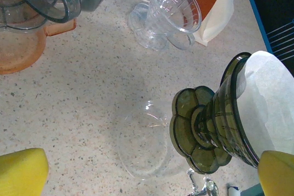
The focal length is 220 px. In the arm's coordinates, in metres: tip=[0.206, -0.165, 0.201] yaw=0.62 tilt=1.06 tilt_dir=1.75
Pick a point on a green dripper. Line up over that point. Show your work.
Green dripper: at (210, 127)
Where the gripper would land: (46, 173)
Offset right in the image ≈ 0.102 m
Offset up in the image ≈ 0.039 m
Image right, in the arm's axes = (cos(yaw), sin(yaw)) = (cos(0.62), sin(0.62)) = (0.814, 0.581)
Image up, in the arm's axes = (-sin(yaw), cos(yaw)) = (-0.581, 0.814)
Move = offset right * image right + offset up * image up = 0.102 * (0.814, 0.581) + 0.039 * (-0.581, 0.814) = (0.060, 0.091) m
New position = tip + move = (0.206, -0.165) + (0.060, 0.091) = (0.266, -0.074) m
Distance to move = sqrt(0.060^2 + 0.091^2) = 0.109 m
Lined up already (within 0.02 m)? 0.109 >= 0.02, so no
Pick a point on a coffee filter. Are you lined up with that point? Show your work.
Coffee filter: at (276, 94)
Where the gripper would land: (46, 173)
Offset right in the image ≈ 0.138 m
Offset up in the image ≈ 0.065 m
Image right, in the arm's axes = (cos(yaw), sin(yaw)) = (cos(0.62), sin(0.62)) = (0.814, 0.581)
Image up, in the arm's axes = (-sin(yaw), cos(yaw)) = (-0.581, 0.814)
Move = offset right * image right + offset up * image up = 0.138 * (0.814, 0.581) + 0.065 * (-0.581, 0.814) = (0.075, 0.133) m
New position = tip + move = (0.206, -0.165) + (0.075, 0.133) = (0.281, -0.032) m
Distance to move = sqrt(0.075^2 + 0.133^2) = 0.153 m
Lined up (within 0.02 m)? 0.153 >= 0.02, so no
